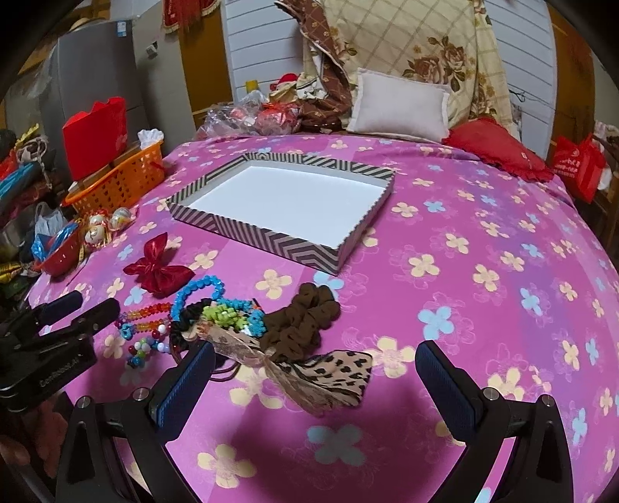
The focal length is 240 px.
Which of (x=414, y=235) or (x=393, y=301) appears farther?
(x=414, y=235)

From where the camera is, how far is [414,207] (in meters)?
0.336

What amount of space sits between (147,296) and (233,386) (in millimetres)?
174

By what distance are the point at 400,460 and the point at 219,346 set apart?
0.165 m

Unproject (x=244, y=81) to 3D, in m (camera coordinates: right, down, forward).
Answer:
(-0.368, -1.059, 0.949)

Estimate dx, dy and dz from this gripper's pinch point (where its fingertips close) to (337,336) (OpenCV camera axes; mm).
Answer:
(21, 16, 70)

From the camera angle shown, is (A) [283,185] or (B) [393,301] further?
(A) [283,185]

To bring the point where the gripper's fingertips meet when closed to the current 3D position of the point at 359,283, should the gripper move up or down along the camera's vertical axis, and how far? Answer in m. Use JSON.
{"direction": "up", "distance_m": 0.028}

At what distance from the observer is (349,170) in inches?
15.29

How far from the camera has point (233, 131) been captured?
80.2 centimetres

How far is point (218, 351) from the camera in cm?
18.1

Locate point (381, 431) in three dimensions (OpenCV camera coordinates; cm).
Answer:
(5.0, 11.2, 13.9)

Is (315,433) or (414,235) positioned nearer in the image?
(315,433)

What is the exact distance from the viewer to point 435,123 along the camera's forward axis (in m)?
0.700

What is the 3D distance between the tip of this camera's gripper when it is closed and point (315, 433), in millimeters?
78

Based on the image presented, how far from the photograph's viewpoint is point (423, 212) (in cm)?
32.5

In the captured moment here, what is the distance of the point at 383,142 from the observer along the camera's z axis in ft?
1.871

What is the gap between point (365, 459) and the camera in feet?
0.413

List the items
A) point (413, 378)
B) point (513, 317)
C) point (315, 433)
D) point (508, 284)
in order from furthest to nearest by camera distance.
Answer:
point (508, 284), point (513, 317), point (413, 378), point (315, 433)

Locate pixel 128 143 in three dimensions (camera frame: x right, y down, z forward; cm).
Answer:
(-53.6, -38.4, 46.4)

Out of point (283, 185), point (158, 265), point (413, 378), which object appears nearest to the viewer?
point (413, 378)

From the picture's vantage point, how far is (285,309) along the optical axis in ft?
0.642

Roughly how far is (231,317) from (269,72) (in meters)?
1.301

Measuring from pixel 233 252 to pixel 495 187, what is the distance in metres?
0.559

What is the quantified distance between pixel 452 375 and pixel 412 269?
0.611ft

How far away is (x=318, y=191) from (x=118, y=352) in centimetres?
36.8

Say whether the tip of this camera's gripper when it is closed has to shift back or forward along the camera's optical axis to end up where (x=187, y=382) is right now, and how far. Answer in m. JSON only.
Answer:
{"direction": "back", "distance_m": 0.052}
